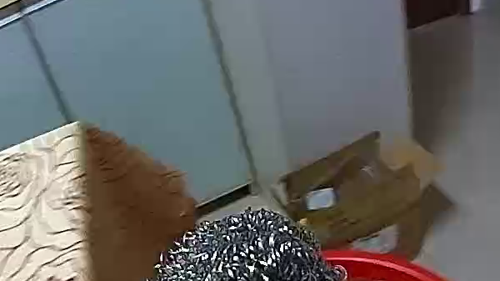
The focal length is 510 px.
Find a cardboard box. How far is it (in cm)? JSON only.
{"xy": [359, 196], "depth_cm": 101.6}
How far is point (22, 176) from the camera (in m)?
0.49
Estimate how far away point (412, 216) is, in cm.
107.8
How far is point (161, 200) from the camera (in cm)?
67.1
